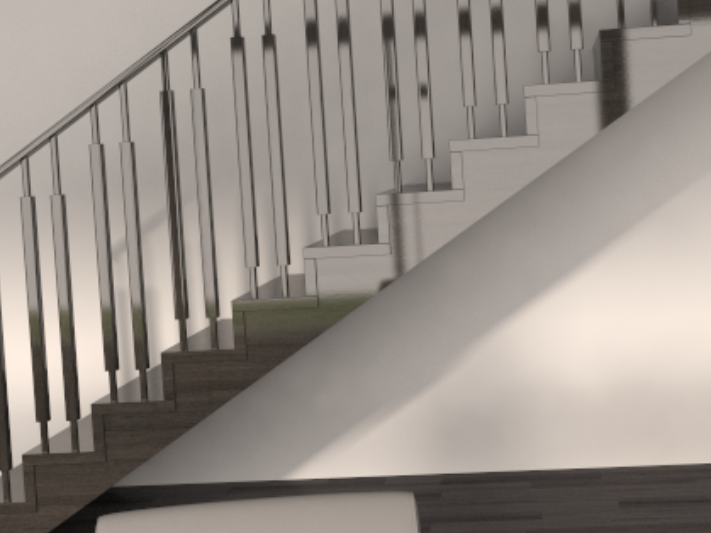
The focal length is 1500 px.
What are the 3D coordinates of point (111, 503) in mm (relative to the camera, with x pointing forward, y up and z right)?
(6325, -979, -1011)

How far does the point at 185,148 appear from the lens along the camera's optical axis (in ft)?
21.2

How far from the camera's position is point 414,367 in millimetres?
6419

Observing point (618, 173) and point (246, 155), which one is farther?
point (618, 173)

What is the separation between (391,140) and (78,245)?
6.02ft

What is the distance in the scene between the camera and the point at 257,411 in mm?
6527

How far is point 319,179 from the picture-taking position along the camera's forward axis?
17.7ft

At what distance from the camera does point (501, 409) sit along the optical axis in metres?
6.38

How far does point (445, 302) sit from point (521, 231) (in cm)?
44

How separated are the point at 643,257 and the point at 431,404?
1.09 metres

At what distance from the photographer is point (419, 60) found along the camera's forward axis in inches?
209

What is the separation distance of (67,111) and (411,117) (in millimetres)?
1499

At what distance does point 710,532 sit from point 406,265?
55.4 inches

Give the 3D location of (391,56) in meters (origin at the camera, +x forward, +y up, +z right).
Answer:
(5.33, 0.75, 0.13)

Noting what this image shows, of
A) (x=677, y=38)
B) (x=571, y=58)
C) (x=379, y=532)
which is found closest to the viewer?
(x=379, y=532)

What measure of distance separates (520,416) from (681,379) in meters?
0.69

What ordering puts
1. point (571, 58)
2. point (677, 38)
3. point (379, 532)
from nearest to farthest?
point (379, 532) < point (677, 38) < point (571, 58)

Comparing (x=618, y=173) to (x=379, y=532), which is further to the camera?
(x=618, y=173)

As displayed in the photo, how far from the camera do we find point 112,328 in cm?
555

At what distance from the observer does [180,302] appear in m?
5.51

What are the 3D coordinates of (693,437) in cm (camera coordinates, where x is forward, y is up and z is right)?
(628, -71, 141)

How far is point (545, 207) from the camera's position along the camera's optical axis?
20.6ft
